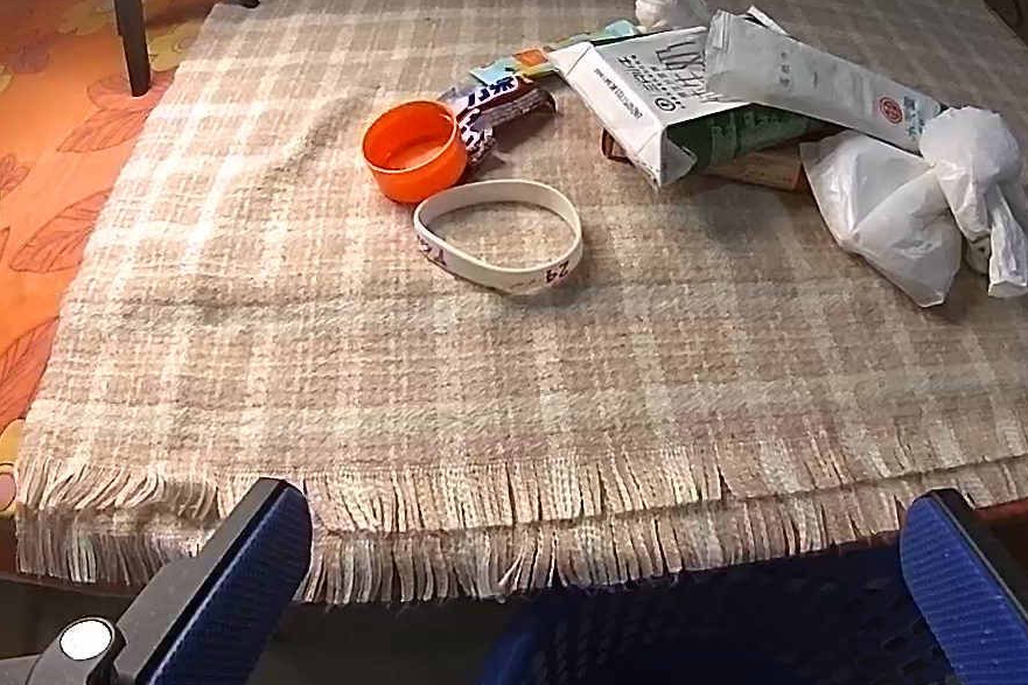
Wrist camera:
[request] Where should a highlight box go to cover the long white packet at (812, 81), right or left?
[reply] right
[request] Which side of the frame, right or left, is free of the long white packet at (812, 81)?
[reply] left
